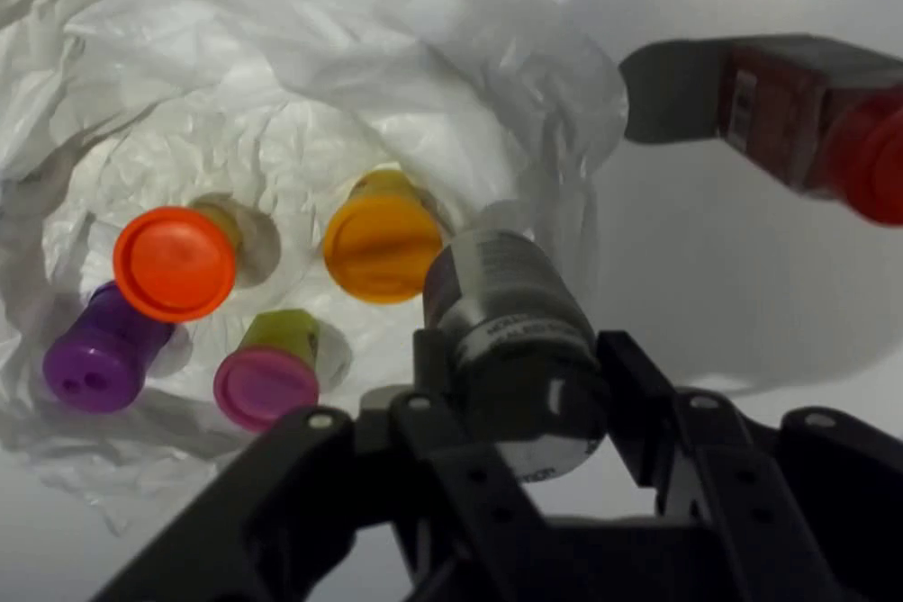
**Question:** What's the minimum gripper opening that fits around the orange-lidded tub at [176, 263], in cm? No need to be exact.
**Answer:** About 5 cm.

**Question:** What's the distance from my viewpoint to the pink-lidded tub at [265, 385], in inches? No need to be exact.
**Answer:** 13 in.

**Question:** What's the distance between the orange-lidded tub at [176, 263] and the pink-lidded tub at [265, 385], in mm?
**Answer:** 75 mm or so.

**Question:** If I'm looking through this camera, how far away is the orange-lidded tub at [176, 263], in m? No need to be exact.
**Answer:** Approximately 0.28 m.

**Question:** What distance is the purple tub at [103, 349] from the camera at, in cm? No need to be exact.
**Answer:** That's 31 cm.

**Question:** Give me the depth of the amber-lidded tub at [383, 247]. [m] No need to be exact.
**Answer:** I'd say 0.28 m.

